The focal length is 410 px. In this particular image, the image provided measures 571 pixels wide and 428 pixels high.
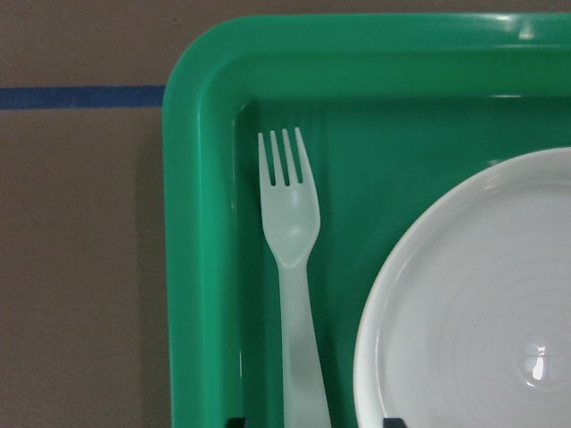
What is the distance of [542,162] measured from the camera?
6.55 inches

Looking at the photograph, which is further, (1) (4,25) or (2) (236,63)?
(1) (4,25)

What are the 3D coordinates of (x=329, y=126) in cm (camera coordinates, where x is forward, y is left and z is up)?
(18.1, -1.9, 3.9)

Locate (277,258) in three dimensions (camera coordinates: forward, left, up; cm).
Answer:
(17.6, 0.3, -1.8)

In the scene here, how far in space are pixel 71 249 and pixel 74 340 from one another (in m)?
0.04

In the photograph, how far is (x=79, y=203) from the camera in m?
0.19

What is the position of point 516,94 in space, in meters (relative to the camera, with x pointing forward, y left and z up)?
(0.181, -0.101, 0.053)

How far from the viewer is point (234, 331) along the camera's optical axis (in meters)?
0.18

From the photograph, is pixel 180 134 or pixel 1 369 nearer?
pixel 180 134

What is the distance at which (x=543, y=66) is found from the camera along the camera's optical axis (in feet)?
0.53

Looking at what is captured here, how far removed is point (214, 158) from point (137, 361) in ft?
0.34

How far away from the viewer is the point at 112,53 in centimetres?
18.9

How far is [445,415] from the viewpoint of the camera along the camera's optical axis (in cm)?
17.7

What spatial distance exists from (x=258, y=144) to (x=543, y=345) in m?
0.15

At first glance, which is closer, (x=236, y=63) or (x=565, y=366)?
(x=236, y=63)

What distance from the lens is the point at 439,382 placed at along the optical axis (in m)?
0.18

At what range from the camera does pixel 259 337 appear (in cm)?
18.3

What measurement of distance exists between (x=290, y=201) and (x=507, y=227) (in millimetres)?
93

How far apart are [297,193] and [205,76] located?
6.0 cm

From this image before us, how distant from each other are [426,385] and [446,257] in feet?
0.18

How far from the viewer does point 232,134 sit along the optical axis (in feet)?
0.59
